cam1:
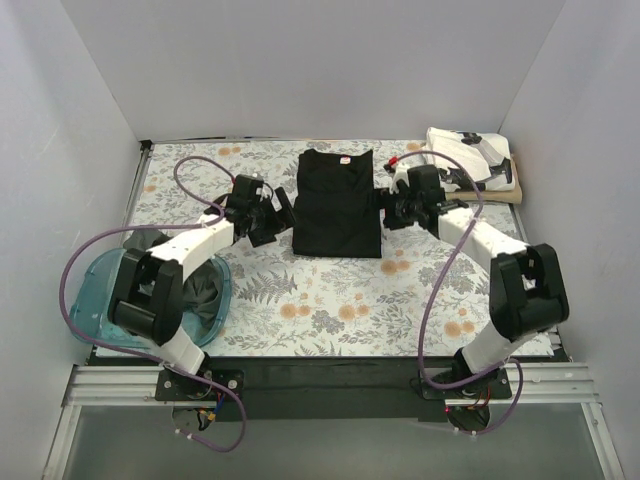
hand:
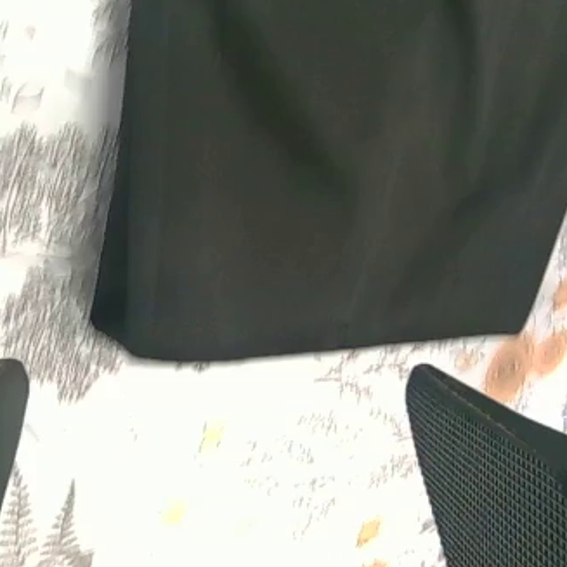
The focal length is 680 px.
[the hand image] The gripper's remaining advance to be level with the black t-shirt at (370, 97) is 11 cm.
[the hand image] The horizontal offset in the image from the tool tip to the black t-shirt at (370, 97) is 5 cm right.
